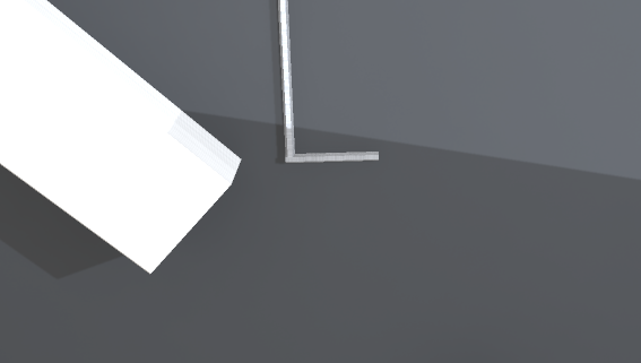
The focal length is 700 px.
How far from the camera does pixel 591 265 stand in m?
0.241

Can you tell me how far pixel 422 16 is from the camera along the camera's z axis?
215 mm

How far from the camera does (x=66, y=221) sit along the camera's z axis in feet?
0.776

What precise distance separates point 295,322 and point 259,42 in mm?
97

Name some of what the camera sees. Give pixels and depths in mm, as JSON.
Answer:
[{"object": "block", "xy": [48, 97], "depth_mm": 196}, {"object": "hex key", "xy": [286, 59], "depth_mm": 217}]

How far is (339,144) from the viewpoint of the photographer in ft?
0.747

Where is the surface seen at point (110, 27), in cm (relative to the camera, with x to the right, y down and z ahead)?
(-6.3, -4.6, 21.7)

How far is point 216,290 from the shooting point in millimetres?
244

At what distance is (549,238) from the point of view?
0.780 feet

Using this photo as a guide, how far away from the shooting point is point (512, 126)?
22.6 centimetres

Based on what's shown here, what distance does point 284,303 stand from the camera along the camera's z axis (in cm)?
24.6

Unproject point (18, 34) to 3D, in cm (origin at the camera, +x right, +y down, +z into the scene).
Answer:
(-7.9, -3.9, 19.1)
